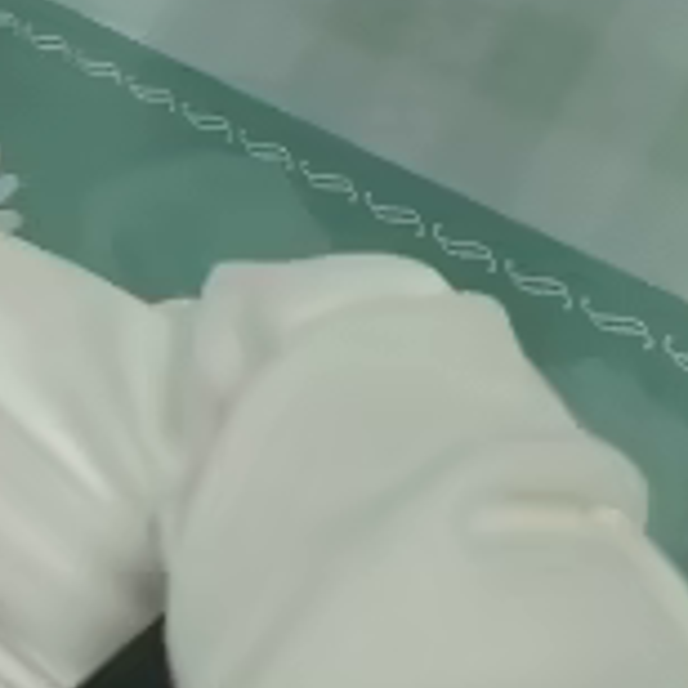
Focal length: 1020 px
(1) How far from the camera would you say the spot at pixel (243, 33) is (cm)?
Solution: 48.4 cm
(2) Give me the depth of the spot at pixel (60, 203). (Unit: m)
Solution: 0.512 m
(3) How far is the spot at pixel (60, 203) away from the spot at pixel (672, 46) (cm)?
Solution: 28.6 cm
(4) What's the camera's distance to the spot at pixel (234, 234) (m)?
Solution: 0.478 m
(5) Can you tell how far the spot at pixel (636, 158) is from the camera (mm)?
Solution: 430 mm
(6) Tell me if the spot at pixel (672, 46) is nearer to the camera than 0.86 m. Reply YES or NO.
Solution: YES
